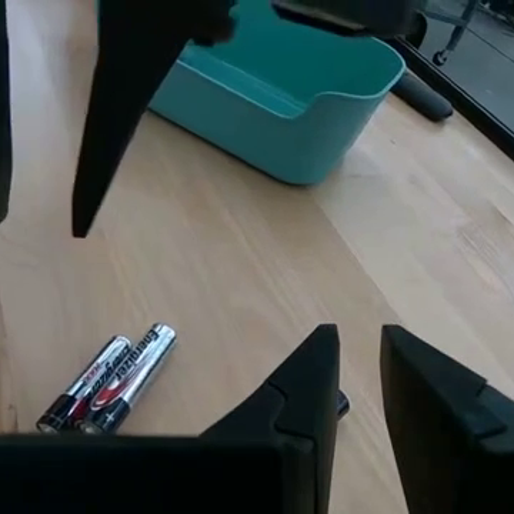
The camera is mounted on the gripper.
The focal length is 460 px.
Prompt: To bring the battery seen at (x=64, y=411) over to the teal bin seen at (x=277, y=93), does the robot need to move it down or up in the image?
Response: up

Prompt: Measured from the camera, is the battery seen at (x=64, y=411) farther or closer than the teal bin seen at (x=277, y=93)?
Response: closer

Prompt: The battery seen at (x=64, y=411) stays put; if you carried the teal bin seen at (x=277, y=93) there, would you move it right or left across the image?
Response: left

